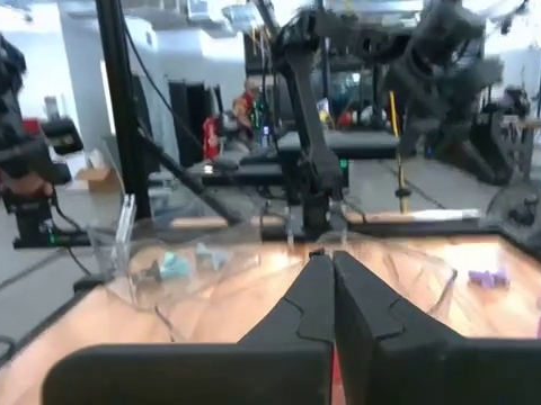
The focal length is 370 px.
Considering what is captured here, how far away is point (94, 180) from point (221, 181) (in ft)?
14.610

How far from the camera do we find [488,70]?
40.5 cm

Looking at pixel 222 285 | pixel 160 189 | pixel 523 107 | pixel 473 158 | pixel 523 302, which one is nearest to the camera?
pixel 473 158

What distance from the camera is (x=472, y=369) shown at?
0.110 feet

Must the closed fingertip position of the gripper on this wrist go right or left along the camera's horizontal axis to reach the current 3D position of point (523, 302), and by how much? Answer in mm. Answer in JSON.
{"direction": "right", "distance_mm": 322}

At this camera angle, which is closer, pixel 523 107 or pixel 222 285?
pixel 222 285

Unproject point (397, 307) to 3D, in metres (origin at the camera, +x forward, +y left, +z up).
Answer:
(0.068, -0.024, -0.020)

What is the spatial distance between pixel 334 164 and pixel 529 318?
411mm

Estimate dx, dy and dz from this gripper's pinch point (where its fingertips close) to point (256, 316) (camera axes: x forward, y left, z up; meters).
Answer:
(0.376, 0.036, -0.132)

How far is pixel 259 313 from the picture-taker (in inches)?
19.39

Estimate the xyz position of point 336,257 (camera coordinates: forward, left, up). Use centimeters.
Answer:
(9.8, -1.8, -1.5)

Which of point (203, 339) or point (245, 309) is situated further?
point (245, 309)

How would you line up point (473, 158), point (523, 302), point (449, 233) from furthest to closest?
point (449, 233) > point (523, 302) > point (473, 158)

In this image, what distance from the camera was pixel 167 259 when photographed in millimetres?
572

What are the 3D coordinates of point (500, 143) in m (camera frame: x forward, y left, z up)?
(0.438, -0.290, 0.075)

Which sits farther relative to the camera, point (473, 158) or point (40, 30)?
point (40, 30)

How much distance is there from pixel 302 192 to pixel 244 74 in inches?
206.34

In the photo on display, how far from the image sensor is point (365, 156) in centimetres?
120.4

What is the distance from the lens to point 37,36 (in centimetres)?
502.0

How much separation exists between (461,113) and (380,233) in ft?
1.109

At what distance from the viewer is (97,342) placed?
17.77 inches

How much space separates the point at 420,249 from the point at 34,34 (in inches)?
234.45

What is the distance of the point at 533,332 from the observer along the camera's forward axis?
1.309 ft

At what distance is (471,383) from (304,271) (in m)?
0.055

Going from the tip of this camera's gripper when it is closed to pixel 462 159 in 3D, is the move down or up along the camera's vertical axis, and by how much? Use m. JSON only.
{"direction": "up", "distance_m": 0.072}

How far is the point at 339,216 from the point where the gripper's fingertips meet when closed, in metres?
0.656

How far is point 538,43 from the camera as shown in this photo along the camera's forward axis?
4.545m
